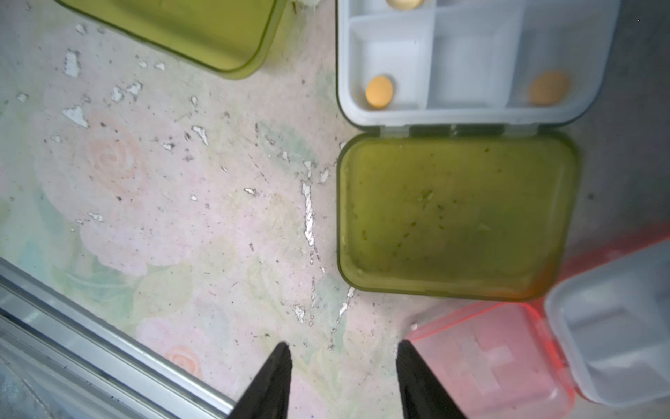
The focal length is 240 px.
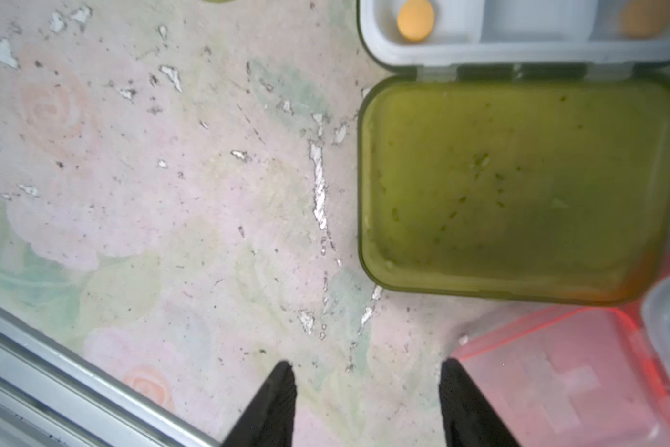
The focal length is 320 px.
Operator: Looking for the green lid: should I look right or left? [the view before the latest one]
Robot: right
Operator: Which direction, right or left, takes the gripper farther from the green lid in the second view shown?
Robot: left
